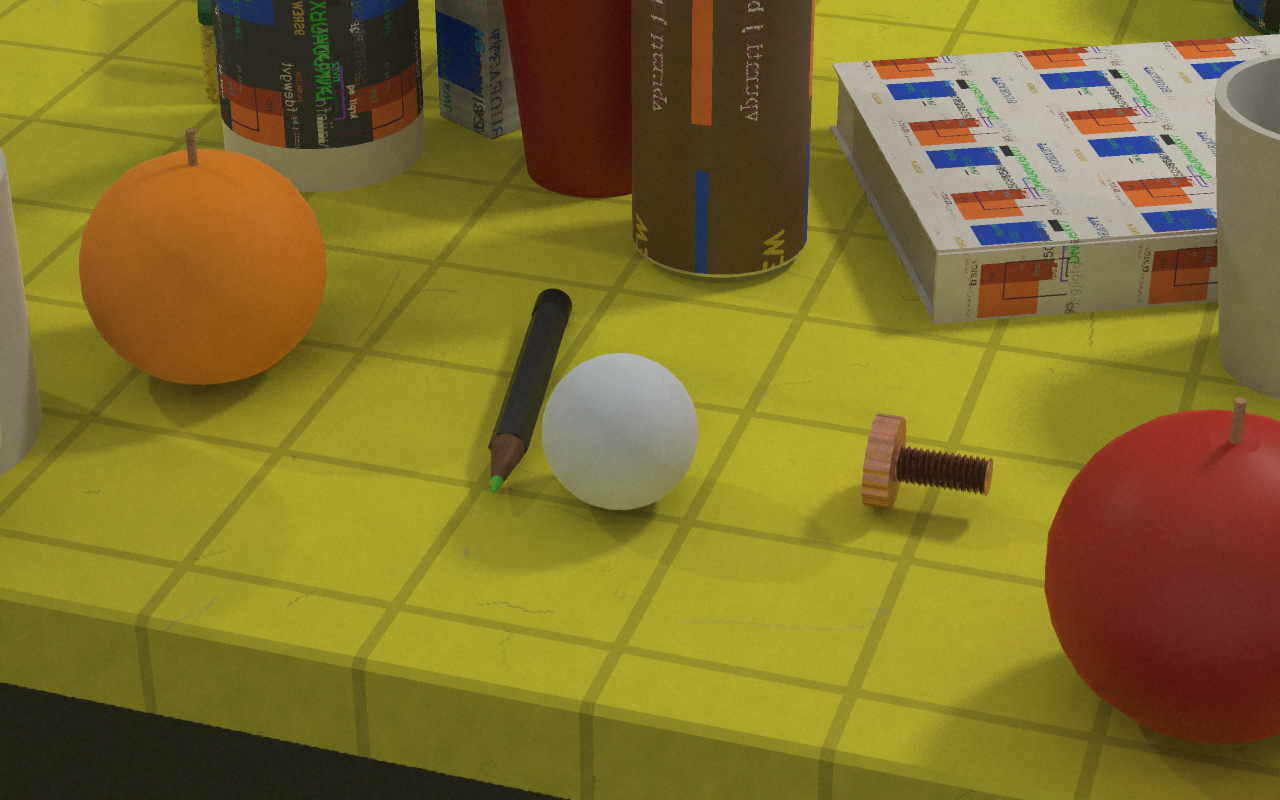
Comparing the bolt at pixel (x=914, y=465) with the spot at (x=614, y=14), the nearer to the camera is the bolt at pixel (x=914, y=465).
Straight-line distance, the pencil at pixel (x=528, y=384) to the bolt at pixel (x=914, y=465): 111 mm.
Of the ball at pixel (x=619, y=431) and the spot at (x=1086, y=223), the one sitting further away is the spot at (x=1086, y=223).
In camera coordinates, the pencil at pixel (x=528, y=384) has a depth of 690 mm.
Between the spot at (x=1049, y=416) and the spot at (x=355, y=138), the one closer to the camera is the spot at (x=1049, y=416).
